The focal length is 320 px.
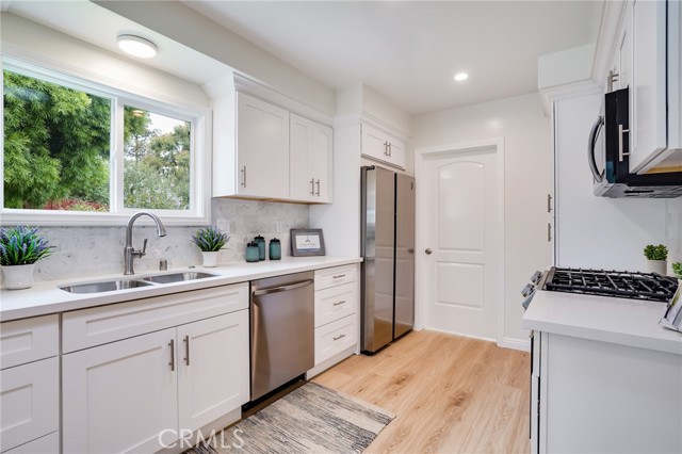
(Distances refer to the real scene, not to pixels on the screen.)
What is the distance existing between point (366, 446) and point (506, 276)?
2.19 m

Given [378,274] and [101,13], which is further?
[378,274]

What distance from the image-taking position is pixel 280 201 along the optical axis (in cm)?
302

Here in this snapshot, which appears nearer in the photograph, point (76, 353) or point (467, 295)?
point (76, 353)

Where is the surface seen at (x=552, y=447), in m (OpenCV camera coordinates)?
(0.68, 0.71, 1.04)

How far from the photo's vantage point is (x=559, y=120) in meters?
2.20

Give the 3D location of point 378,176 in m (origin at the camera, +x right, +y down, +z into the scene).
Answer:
(0.35, -0.47, 3.03)

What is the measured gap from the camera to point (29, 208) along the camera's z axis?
1747mm

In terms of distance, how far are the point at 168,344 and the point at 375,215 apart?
1.97 metres

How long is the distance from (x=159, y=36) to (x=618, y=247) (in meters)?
2.99

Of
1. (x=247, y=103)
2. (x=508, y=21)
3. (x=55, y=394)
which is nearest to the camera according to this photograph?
(x=55, y=394)

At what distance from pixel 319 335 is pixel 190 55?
214cm

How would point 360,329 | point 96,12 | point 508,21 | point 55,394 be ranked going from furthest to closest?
point 360,329
point 508,21
point 96,12
point 55,394

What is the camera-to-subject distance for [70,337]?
4.30ft

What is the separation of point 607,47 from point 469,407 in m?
2.23

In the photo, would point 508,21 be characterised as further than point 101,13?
Yes

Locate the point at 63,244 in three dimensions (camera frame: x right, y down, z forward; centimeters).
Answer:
(-154, 10, 180)

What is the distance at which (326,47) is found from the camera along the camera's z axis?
7.77 feet

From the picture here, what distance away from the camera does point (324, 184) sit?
3105mm

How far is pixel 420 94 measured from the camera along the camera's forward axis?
3205 millimetres

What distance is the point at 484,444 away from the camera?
5.88ft

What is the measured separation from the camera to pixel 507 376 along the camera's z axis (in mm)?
2592

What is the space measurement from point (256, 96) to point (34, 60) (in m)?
1.25
